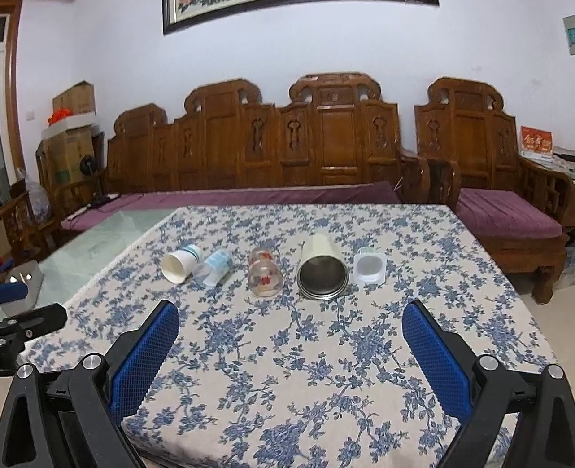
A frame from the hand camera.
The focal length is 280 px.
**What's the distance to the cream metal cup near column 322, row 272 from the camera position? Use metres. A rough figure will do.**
0.49 m or so.

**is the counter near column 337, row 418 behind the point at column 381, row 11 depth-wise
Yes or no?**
no

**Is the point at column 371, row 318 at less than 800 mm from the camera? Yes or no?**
yes

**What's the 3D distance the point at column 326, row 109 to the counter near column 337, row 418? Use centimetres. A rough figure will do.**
Best guess: 150 cm.

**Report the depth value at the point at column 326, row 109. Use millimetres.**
That's 1445 mm.

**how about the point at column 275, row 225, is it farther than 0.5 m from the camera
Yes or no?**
yes

